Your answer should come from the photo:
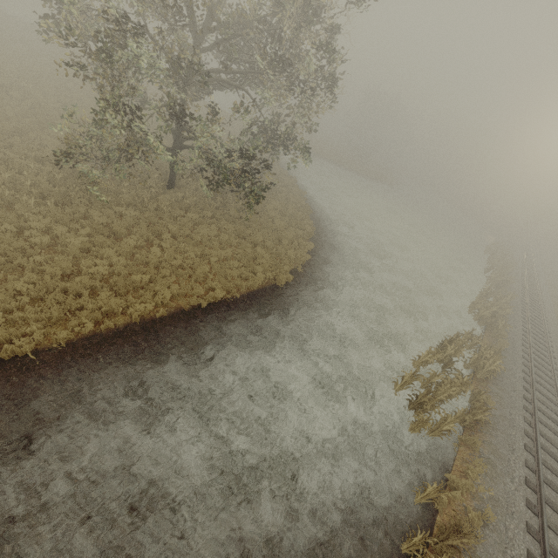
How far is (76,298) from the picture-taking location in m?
9.84

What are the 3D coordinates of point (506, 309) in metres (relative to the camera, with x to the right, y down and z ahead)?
(18.69, 2.47, 22.88)

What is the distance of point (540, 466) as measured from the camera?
37.4 feet

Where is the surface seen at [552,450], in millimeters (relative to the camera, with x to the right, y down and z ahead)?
(12583, 7887, 12844)

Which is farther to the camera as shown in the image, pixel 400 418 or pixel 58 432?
pixel 400 418

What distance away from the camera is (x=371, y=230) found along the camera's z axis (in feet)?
95.3

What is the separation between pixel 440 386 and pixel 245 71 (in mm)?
18394

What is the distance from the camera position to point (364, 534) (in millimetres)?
8047

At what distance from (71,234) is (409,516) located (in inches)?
623

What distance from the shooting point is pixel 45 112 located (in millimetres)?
18750

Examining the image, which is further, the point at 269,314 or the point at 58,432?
the point at 269,314

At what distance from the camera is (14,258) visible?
9844mm

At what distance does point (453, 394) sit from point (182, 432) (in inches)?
457

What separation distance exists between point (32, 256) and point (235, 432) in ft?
31.9

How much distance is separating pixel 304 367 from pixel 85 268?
953cm

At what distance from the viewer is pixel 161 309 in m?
10.5

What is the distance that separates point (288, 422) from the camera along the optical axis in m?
9.74

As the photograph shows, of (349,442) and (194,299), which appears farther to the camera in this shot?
(194,299)

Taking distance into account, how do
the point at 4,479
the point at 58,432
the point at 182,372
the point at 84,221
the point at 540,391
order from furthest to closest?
the point at 540,391
the point at 84,221
the point at 182,372
the point at 58,432
the point at 4,479

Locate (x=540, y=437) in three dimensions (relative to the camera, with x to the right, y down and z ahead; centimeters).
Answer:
(1242, 750, 1323)

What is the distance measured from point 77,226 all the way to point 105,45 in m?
6.78

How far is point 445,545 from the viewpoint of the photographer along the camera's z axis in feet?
26.3

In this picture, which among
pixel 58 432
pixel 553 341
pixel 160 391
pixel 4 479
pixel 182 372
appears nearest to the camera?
pixel 4 479
